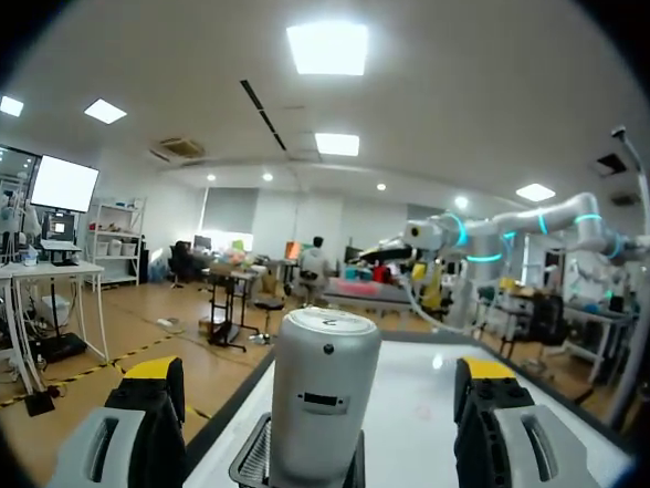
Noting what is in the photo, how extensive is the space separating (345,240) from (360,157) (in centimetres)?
179.3

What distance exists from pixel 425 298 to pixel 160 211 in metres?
5.709

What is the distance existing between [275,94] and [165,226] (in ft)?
13.355

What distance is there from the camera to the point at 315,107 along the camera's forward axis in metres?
2.382

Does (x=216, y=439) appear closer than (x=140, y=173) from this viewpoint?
Yes

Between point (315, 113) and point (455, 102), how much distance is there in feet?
5.247

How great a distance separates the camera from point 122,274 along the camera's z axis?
3303 mm

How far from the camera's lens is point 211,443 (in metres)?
0.172

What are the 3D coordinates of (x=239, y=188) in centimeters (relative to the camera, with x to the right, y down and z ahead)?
(-196.4, -129.7, 506.4)

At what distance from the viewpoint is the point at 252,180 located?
4833 millimetres

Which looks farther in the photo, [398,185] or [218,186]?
[218,186]

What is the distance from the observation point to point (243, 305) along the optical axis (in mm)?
2600

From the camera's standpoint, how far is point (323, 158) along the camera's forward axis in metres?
3.819

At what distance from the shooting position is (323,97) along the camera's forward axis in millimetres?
2173

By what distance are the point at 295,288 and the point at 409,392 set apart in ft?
13.207

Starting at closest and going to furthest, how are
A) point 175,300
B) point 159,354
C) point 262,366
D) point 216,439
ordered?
point 216,439 → point 262,366 → point 159,354 → point 175,300

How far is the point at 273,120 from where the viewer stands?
2682 millimetres

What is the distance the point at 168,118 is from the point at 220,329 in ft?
9.242

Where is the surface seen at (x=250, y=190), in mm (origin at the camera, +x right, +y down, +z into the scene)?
(-1679, -1218, 5038)

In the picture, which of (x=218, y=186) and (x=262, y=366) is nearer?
(x=262, y=366)

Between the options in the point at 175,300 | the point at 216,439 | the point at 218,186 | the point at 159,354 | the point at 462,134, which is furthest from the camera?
the point at 218,186

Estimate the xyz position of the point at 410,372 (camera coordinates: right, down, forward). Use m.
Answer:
(0.191, 0.279, 0.436)

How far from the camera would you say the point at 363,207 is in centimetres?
485.5
